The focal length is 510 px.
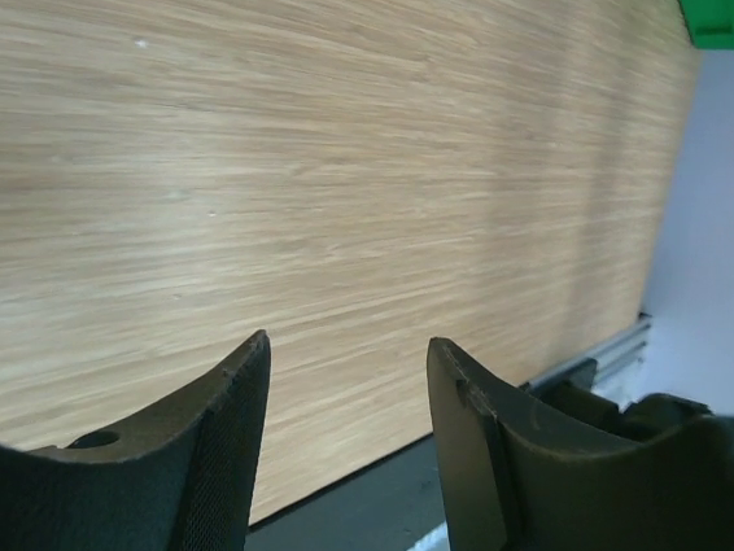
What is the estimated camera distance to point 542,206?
18.05 inches

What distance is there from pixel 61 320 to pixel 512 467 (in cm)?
20.0

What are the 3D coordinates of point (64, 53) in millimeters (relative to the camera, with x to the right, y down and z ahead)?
(-111, -81, 185)

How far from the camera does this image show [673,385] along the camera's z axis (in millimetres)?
783

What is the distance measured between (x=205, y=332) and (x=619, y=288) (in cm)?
56.6

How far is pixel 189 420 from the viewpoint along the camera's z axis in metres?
0.082

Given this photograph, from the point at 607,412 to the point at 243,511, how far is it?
0.504 m

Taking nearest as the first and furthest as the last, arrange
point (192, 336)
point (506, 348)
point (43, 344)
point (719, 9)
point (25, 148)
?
1. point (25, 148)
2. point (43, 344)
3. point (192, 336)
4. point (506, 348)
5. point (719, 9)

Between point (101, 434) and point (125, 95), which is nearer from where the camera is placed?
point (101, 434)

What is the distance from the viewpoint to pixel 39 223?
0.193 m

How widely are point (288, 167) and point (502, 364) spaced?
314 millimetres

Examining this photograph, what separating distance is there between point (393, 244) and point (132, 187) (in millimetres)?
169

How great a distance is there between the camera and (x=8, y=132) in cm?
17.9

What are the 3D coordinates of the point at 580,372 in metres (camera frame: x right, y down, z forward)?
(0.258, 0.117, 0.612)

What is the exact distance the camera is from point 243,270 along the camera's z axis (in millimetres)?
261

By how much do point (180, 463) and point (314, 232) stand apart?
22.5cm

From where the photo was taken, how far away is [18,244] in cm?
19.0

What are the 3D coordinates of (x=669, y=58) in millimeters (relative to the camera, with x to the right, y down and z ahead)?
(340, -243, 570)

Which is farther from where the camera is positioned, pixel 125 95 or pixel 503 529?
pixel 125 95

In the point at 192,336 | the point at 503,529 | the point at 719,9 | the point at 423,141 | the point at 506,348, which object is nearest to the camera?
the point at 503,529

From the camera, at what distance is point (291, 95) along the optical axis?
0.834 ft

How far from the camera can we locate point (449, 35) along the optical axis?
0.320 metres

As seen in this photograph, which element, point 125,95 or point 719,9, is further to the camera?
point 719,9
